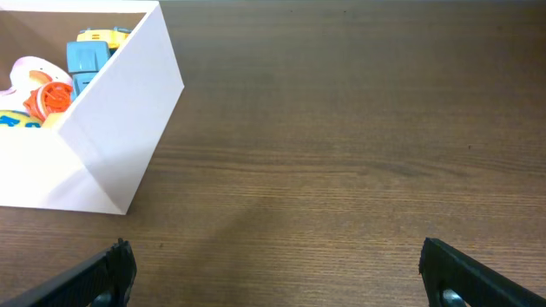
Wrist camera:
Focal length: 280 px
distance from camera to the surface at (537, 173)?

Approx. 26.9 centimeters

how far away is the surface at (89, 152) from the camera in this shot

Approx. 19.0 centimeters

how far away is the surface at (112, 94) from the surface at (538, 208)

Approx. 36.5 centimeters

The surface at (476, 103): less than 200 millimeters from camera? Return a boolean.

False

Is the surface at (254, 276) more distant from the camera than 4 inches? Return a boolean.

True

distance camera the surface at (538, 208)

Approx. 24.4 centimeters

